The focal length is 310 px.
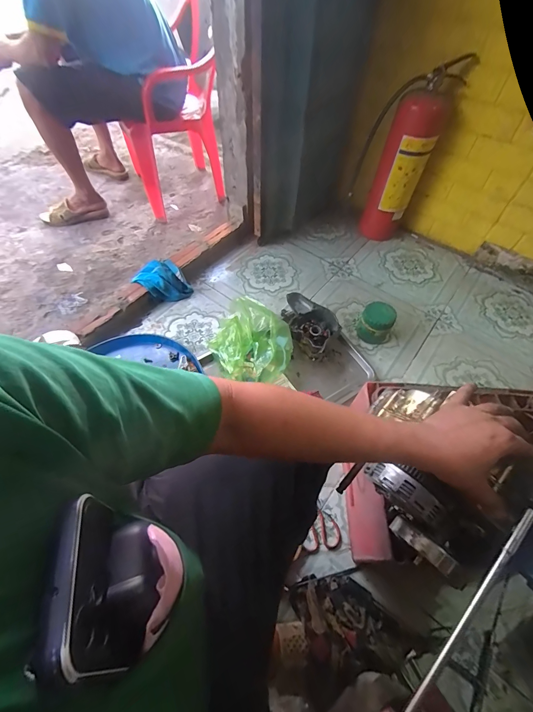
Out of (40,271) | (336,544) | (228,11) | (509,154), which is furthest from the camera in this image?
(40,271)

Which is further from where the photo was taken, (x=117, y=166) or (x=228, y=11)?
(x=117, y=166)

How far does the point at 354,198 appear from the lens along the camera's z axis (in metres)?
1.256

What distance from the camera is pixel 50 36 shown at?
83.6 centimetres

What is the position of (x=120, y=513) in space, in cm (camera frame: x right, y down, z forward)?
(-9.8, 10.6, 20.8)

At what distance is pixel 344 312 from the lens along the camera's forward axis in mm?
1078

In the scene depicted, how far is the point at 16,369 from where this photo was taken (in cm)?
16.3

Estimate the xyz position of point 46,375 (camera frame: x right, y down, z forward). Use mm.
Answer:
(-127, 11, 179)

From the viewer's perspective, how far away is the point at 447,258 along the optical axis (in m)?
1.273

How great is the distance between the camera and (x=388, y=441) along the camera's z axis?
1.106 feet

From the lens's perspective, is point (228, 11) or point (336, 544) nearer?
point (336, 544)

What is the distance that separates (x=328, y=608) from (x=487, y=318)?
40.45 inches

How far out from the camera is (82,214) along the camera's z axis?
1.264 meters

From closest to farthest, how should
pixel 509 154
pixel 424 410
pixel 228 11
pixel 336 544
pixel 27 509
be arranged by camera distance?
pixel 27 509 < pixel 424 410 < pixel 336 544 < pixel 228 11 < pixel 509 154

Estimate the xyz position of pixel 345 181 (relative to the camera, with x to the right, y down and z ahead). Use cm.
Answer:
(32.6, -71.4, 127.3)

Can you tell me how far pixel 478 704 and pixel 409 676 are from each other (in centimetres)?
12.8

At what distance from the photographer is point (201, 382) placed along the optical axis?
295 mm

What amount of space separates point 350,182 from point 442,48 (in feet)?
1.452

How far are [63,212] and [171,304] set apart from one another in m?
0.682

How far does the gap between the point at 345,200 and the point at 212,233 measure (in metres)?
0.571

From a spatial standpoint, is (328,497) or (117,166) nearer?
(328,497)

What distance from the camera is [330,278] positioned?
3.831 ft

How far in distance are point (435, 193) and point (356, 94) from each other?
1.497 ft
